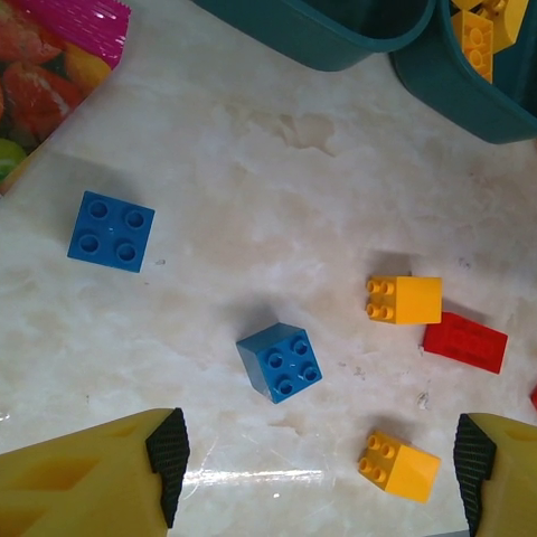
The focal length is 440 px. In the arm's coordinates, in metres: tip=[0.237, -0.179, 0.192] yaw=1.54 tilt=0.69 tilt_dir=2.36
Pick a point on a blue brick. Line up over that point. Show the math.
Blue brick: at (113, 228)
Where the gripper would land: (167, 338)
Gap right in the image ~ -0.032 m
Gap up in the image ~ 0.057 m
Image right, in the arm's axes = (cos(yaw), sin(yaw)) = (cos(1.54), sin(1.54)) = (0.031, 1.000)
Image up, in the arm's axes = (-sin(yaw), cos(yaw)) = (-1.000, 0.031)
Move = gap right * image right + gap up * image up = -0.032 * (0.031, 1.000) + 0.057 * (-1.000, 0.031) = (-0.058, -0.030) m
New position = tip + move = (0.237, -0.179) + (-0.058, -0.030) = (0.179, -0.209) m
Distance to move = sqrt((-0.058)**2 + (-0.030)**2) = 0.065 m
Already lined up (within 0.02 m)? 0.065 >= 0.02, so no
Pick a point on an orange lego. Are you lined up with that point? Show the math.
Orange lego: at (404, 470)
Where the gripper would land: (167, 338)
Gap right in the image ~ 0.145 m
Gap up in the image ~ -0.090 m
Image right, in the arm's axes = (cos(yaw), sin(yaw)) = (cos(1.54), sin(1.54)) = (0.031, 1.000)
Image up, in the arm's axes = (-sin(yaw), cos(yaw)) = (-1.000, 0.031)
Move = gap right * image right + gap up * image up = 0.145 * (0.031, 1.000) + (-0.090) * (-1.000, 0.031) = (0.094, 0.142) m
New position = tip + move = (0.237, -0.179) + (0.094, 0.142) = (0.331, -0.037) m
Distance to move = sqrt(0.094**2 + 0.142**2) = 0.170 m
Lined up (within 0.02 m)? 0.170 >= 0.02, so no
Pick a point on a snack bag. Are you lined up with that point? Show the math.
Snack bag: at (40, 55)
Where the gripper would land: (167, 338)
Gap right in the image ~ -0.063 m
Gap up in the image ~ 0.134 m
Image right, in the arm's axes = (cos(yaw), sin(yaw)) = (cos(1.54), sin(1.54)) = (0.031, 1.000)
Image up, in the arm's axes = (-sin(yaw), cos(yaw)) = (-1.000, 0.031)
Move = gap right * image right + gap up * image up = -0.063 * (0.031, 1.000) + 0.134 * (-1.000, 0.031) = (-0.136, -0.059) m
New position = tip + move = (0.237, -0.179) + (-0.136, -0.059) = (0.101, -0.238) m
Distance to move = sqrt((-0.136)**2 + (-0.059)**2) = 0.148 m
Lined up (within 0.02 m)? 0.148 >= 0.02, so no
